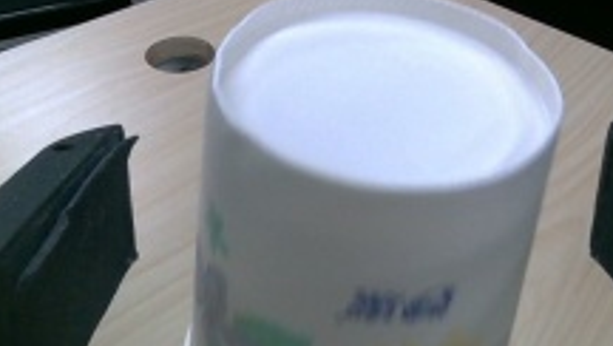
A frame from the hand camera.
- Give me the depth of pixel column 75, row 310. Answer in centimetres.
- roughly 8 centimetres
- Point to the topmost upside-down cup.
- column 370, row 233
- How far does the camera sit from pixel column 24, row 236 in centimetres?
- roughly 7 centimetres
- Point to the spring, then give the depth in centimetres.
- can't see any spring
